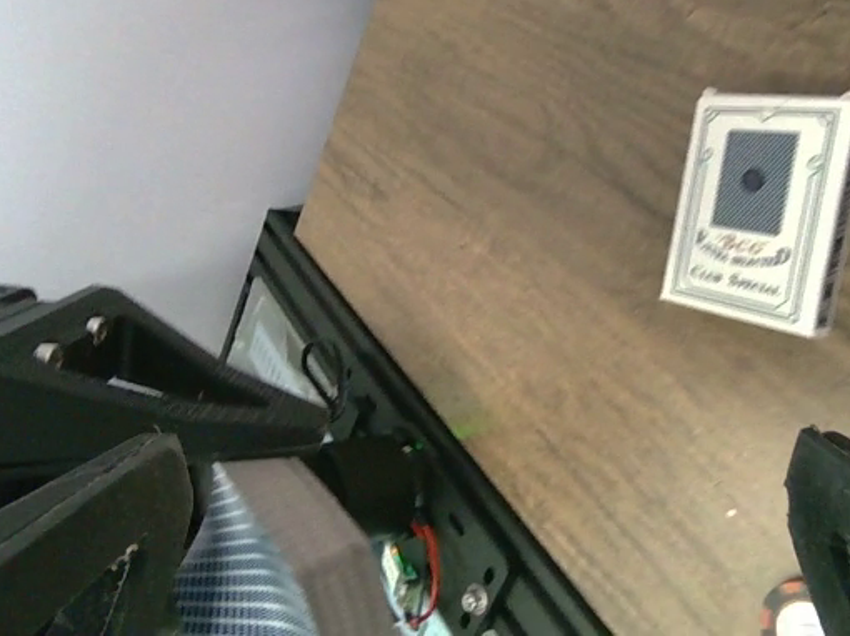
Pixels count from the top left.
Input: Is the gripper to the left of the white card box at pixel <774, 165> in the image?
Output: yes
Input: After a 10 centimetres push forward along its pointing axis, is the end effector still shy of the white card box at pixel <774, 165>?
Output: yes
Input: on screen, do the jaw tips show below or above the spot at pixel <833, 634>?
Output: above
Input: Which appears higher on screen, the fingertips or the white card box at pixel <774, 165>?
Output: the white card box at pixel <774, 165>
